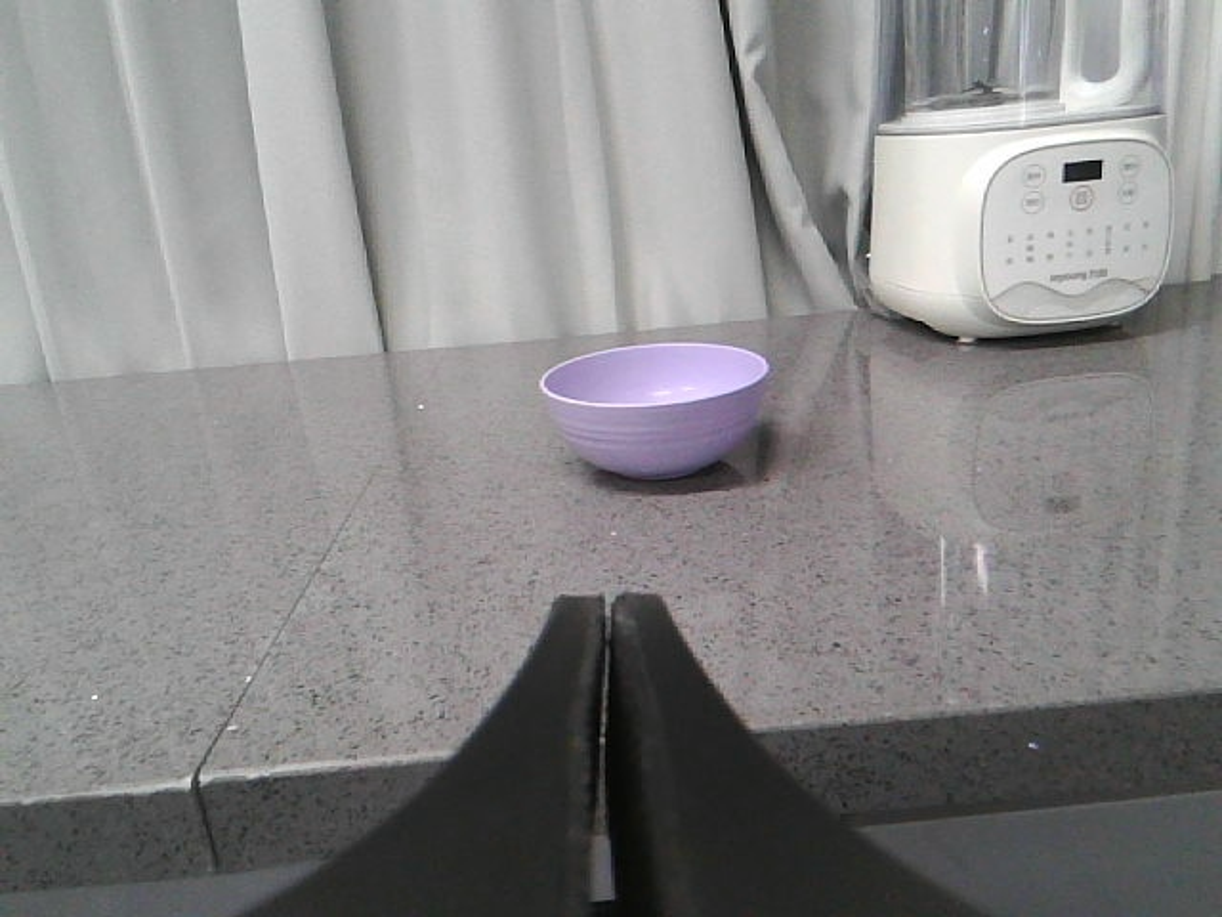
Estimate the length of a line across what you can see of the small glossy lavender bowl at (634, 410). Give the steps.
Real size ≈ 11.5 cm
Edges: (550, 410), (757, 410)
Size in the image = 757 - 550 = 207 px
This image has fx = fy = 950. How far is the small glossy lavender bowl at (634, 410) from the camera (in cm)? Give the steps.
Distance from the camera = focal length * real size / size in the image = 950 * 11.5 / 207 = 52.8 cm
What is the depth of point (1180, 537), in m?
0.44
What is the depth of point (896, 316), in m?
0.89
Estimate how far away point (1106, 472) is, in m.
0.52
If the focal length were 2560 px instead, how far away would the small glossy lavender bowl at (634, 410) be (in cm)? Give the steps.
Distance from the camera = focal length * real size / size in the image = 2560 * 11.5 / 207 = 142.2 cm
